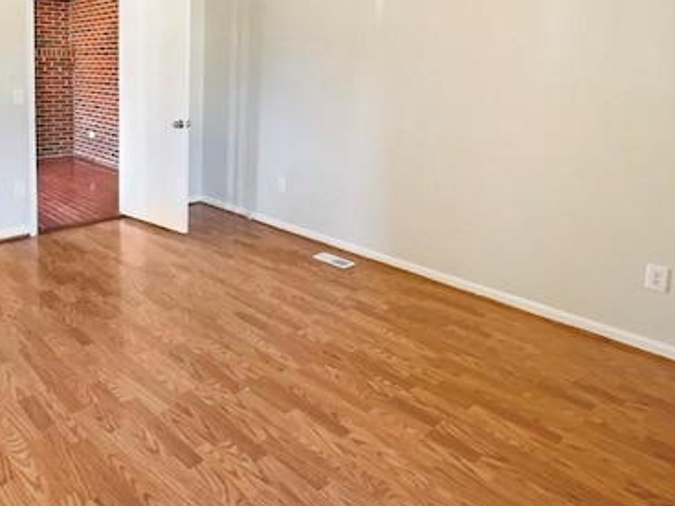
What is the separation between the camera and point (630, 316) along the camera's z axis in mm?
3357

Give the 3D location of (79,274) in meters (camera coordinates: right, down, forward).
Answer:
(-1.65, 0.13, 3.77)

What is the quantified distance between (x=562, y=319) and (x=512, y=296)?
31cm

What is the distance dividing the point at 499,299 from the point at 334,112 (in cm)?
177

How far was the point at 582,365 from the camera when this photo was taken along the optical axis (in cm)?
311

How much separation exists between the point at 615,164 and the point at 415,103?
1.27 meters

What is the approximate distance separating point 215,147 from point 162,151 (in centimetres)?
84

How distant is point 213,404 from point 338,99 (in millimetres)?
2715

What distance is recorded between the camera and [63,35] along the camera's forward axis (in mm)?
7561

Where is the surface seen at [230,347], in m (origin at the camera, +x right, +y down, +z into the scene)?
(-0.53, 0.46, 2.95)

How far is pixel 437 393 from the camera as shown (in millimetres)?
2717

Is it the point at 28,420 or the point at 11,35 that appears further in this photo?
the point at 11,35

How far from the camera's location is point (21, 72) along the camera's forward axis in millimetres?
4191

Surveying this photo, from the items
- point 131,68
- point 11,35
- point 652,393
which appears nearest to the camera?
point 652,393

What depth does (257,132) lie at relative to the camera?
517 cm

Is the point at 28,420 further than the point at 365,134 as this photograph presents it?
No

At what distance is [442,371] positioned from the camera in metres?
2.92

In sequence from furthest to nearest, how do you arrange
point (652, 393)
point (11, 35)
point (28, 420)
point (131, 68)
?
point (131, 68), point (11, 35), point (652, 393), point (28, 420)

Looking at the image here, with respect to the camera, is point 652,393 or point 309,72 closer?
point 652,393

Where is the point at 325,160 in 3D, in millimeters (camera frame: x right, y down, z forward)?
(-106, -697, 4670)

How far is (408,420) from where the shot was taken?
2.48m

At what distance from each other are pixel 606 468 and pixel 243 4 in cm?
434

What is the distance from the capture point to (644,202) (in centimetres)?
322
